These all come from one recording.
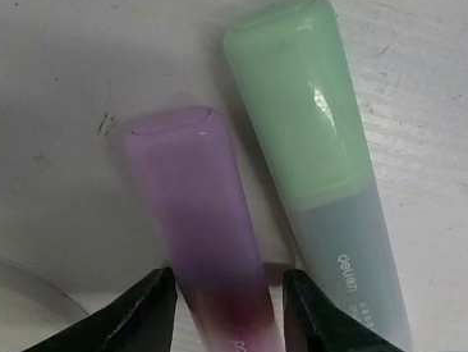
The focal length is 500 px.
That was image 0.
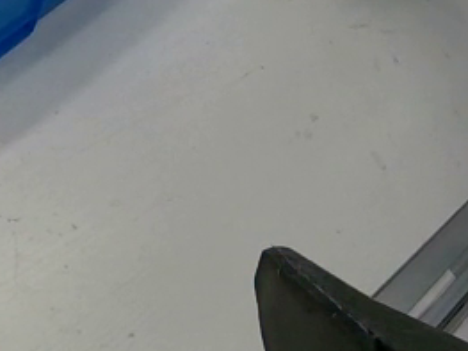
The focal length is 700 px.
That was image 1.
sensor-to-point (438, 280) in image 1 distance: 47.3 cm
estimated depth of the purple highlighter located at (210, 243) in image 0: 12.6 cm
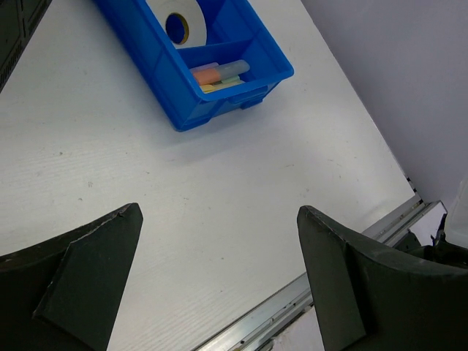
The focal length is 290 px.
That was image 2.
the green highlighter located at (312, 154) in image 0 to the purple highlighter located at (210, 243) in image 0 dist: 3.4 cm
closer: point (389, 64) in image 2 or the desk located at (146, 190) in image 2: the desk located at (146, 190) in image 2
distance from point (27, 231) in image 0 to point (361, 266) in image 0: 9.3 cm
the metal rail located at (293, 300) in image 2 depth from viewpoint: 38.7 cm
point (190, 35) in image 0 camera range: 11.9 cm
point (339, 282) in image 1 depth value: 12.3 cm
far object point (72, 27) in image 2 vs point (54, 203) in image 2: point (72, 27) in image 2
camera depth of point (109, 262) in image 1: 37.3 cm
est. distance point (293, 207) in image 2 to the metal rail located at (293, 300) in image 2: 13.5 cm
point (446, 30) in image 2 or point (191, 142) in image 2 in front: point (191, 142) in image 2
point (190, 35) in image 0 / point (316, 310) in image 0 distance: 6.8 cm
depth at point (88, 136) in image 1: 40.2 cm
